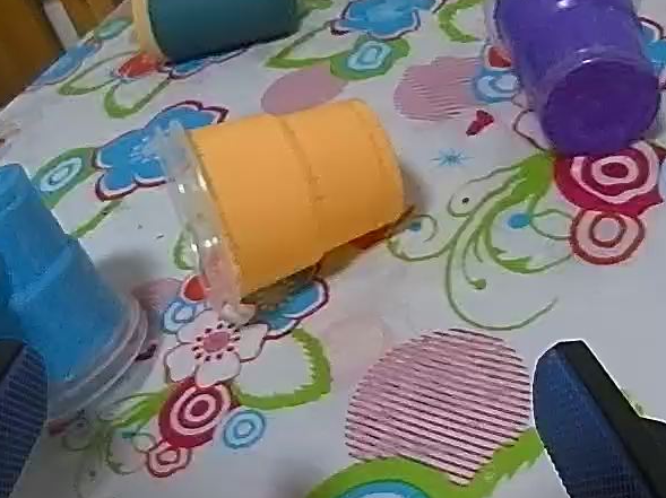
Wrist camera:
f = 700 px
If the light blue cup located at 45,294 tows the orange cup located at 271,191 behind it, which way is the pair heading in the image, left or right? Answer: left
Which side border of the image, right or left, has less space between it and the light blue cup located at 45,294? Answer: left
